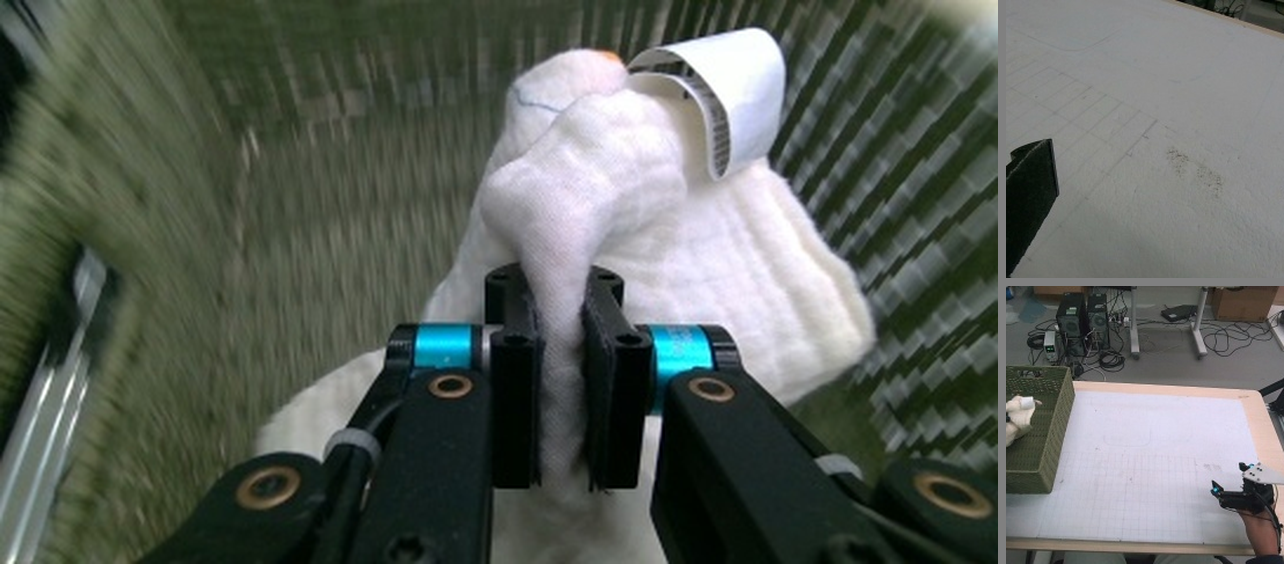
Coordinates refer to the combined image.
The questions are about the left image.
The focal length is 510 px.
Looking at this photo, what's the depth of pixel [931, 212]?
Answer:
~15.7 cm.
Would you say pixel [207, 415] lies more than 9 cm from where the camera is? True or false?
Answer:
True.
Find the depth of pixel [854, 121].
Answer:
~18.0 cm.
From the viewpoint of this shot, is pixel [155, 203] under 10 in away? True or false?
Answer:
True.
